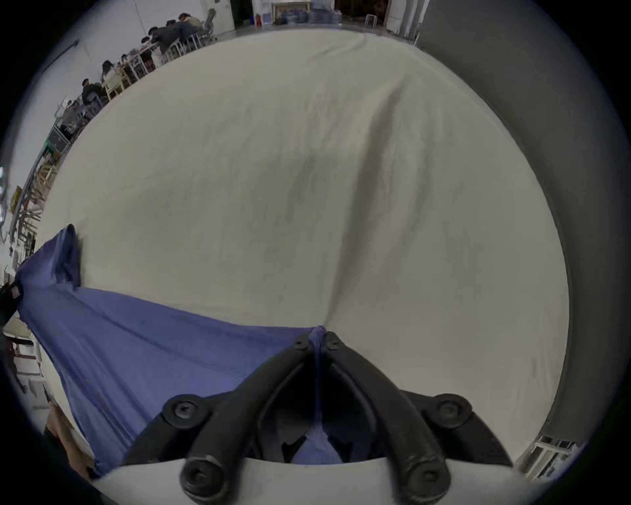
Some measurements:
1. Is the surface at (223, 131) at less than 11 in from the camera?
no
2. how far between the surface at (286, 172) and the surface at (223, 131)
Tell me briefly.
About 10.2 in.
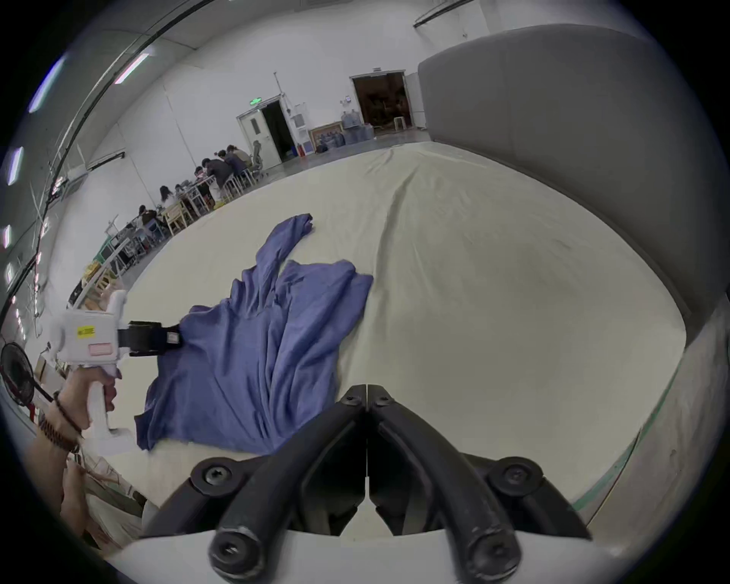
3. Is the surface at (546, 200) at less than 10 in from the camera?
no
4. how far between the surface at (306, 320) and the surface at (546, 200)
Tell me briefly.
About 23.8 in.
